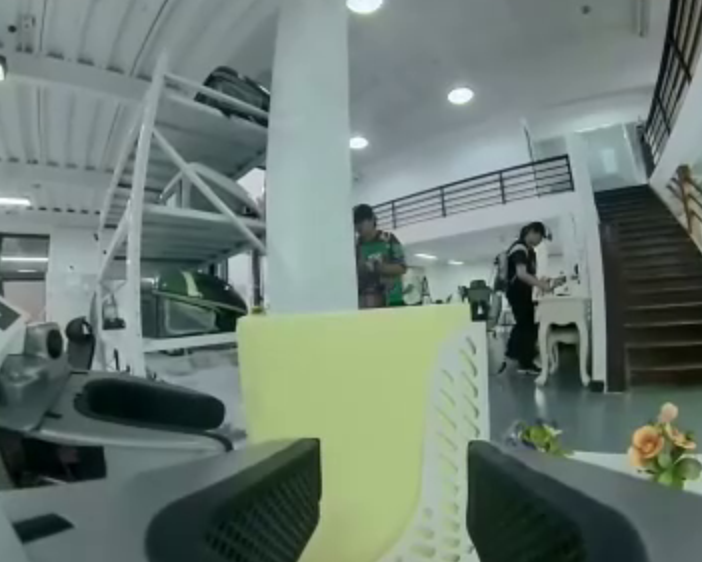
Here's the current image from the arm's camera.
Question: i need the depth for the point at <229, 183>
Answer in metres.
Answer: 1.211m.

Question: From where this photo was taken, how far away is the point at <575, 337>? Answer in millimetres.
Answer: 2188mm.

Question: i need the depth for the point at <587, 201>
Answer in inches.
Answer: 76.5in.

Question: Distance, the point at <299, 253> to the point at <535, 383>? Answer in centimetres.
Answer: 238.9cm.

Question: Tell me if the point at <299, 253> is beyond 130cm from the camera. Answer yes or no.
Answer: No.

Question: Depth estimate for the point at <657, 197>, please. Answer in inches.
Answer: 135.0in.

